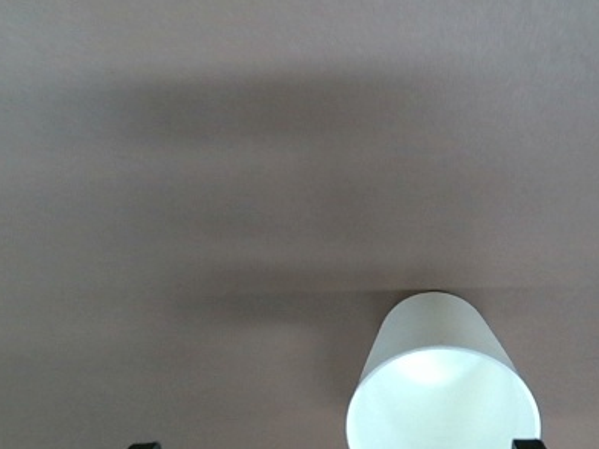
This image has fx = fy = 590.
Measured from the camera, point (364, 272) is 11.7 inches away.
The camera sees point (110, 440) at a depth of 13.8 inches.
From where the picture was taken, point (240, 239) is about 12.0 inches away.
The segment joining point (136, 260) and point (168, 145) has a length of 2.5 inches.
The camera sees point (168, 145) at a depth of 11.7 inches.
The estimated depth of point (22, 290) from the camera is 13.1 inches.
The segment joining point (22, 290) and point (110, 440) has a length of 3.9 inches.
